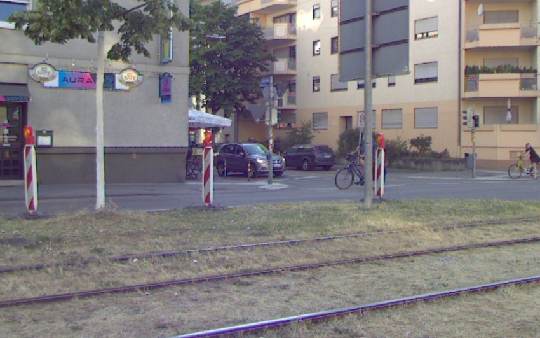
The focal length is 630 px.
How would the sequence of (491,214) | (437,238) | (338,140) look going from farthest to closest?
(338,140), (491,214), (437,238)

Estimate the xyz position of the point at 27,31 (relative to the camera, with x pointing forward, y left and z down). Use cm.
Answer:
(894, 357, -194)

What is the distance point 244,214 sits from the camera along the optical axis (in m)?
10.5

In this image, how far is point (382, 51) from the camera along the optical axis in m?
11.9

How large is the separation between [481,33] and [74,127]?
25259mm

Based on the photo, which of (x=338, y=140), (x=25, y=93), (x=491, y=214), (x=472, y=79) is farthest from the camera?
(x=338, y=140)

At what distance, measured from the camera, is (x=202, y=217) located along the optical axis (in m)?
10.3

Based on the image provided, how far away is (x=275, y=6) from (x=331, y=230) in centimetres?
4666

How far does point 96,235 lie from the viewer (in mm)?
8373

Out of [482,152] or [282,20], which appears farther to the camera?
[282,20]

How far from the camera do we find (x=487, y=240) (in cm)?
862

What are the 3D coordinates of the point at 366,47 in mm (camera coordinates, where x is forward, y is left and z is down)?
(12168, -1879, -2269)

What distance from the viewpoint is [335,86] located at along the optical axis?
1870 inches

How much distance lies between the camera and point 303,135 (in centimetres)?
4633

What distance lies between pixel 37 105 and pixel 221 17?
3012 cm

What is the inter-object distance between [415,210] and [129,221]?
5.05 meters

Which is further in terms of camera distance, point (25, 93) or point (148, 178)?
point (148, 178)

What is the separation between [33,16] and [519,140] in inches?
1275

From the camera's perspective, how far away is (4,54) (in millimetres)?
18589

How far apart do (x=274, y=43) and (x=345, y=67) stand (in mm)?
42131

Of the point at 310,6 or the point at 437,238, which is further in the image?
the point at 310,6

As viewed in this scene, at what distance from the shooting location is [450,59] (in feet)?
127

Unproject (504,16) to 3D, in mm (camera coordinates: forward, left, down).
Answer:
(37935, -14063, -8840)
